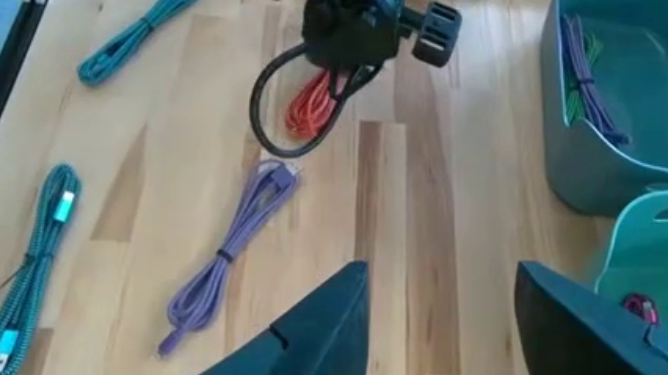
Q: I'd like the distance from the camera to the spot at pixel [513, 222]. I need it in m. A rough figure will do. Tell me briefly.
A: Looking through the camera, the spot at pixel [513, 222] is about 0.45 m away.
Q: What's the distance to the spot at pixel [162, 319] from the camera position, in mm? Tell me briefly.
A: The z-distance from the camera to the spot at pixel [162, 319] is 414 mm.
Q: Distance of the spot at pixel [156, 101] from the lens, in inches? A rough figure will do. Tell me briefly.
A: The spot at pixel [156, 101] is at a depth of 20 in.
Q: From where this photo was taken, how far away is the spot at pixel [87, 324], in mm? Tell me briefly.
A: From where the picture was taken, the spot at pixel [87, 324] is about 413 mm away.
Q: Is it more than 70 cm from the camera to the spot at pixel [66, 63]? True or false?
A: False.
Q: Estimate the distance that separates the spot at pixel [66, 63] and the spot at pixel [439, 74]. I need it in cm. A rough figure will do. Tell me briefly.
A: distance from the spot at pixel [66, 63] to the spot at pixel [439, 74] is roughly 36 cm
